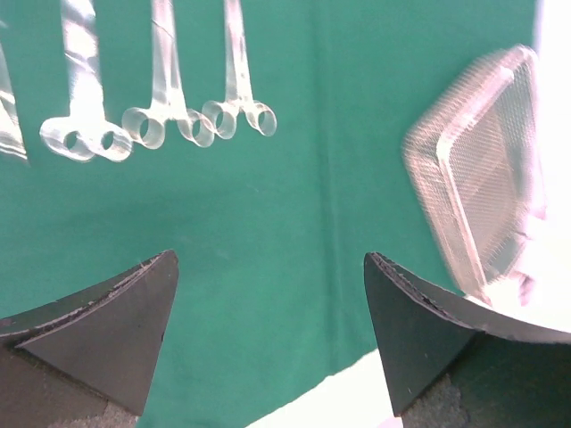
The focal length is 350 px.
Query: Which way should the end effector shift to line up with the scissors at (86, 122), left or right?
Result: Left.
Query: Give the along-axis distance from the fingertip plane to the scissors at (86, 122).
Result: 14.9 cm.
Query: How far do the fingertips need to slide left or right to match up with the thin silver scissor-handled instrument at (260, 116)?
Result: Left by 2.2 cm.
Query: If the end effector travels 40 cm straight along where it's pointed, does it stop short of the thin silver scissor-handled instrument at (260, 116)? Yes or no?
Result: No.
